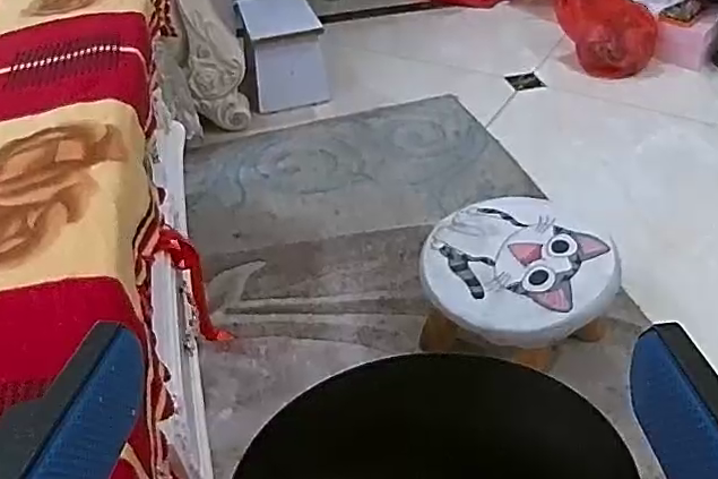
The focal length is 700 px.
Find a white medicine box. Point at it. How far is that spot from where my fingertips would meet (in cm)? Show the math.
Where the fingertips would meet: at (382, 340), depth ~ 12.9 cm
White medicine box: at (286, 65), depth ~ 159.3 cm
Forward = object depth - fingertip depth = 159.3 - 12.9 = 146.4 cm
Right of the fingertips ~ -20.8 cm
Down from the fingertips ~ -22.6 cm
Straight-line distance = sqrt(forward**2 + right**2 + down**2) = sqrt(146.4**2 + (-20.8)**2 + (-22.6)**2) = 149.6 cm
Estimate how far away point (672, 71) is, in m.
1.741
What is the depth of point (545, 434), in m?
0.363
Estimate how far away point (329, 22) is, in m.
2.103
